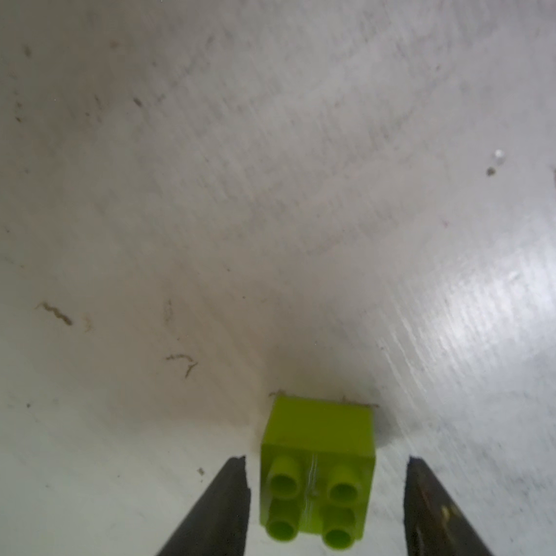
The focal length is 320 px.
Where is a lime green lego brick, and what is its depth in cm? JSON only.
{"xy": [317, 480], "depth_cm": 8.8}
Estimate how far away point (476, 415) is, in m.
0.10
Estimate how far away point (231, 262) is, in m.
0.09
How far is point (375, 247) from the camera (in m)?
0.09
